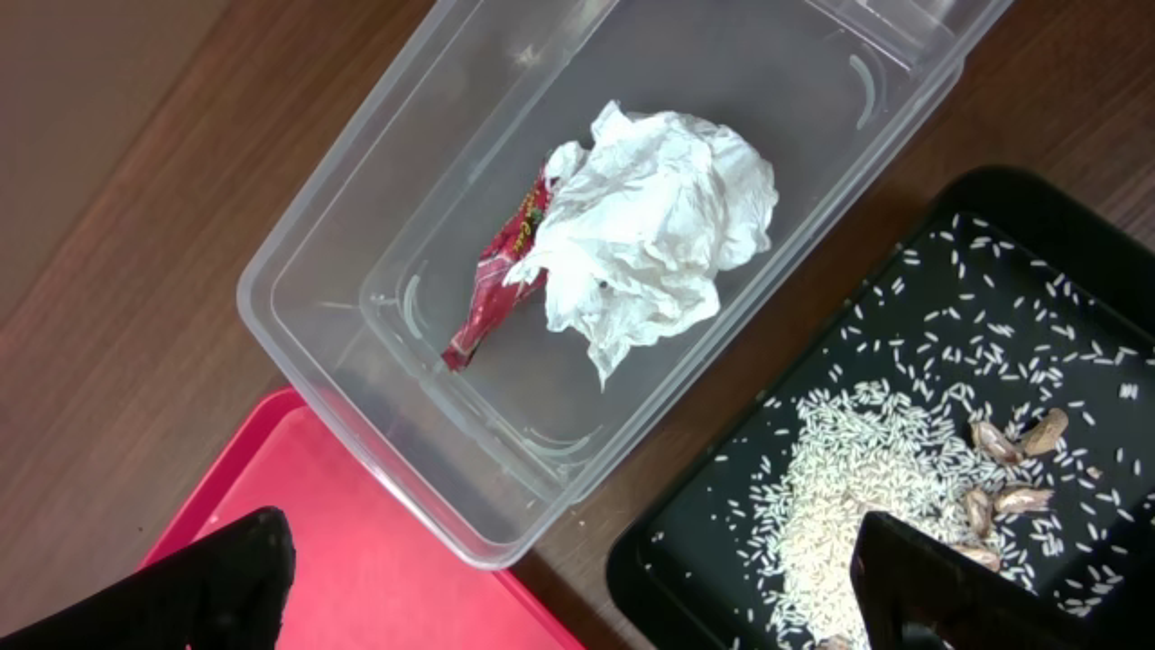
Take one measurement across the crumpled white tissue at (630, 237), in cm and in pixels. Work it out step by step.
Physical span: about 13.3 cm
Edges: (545, 315), (741, 136)
Span in the image = sqrt((741 - 545)^2 + (315 - 136)^2) = 265 px
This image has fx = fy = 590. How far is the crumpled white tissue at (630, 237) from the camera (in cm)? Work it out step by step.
Distance = focal length * physical span / span in the image = 590 * 13.3 / 265 = 29.6 cm
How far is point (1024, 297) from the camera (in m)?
0.280
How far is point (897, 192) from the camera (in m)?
0.300
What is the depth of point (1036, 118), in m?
0.284
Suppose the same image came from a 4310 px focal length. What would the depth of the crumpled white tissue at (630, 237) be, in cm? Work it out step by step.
Distance = focal length * physical span / span in the image = 4310 * 13.3 / 265 = 216.3 cm
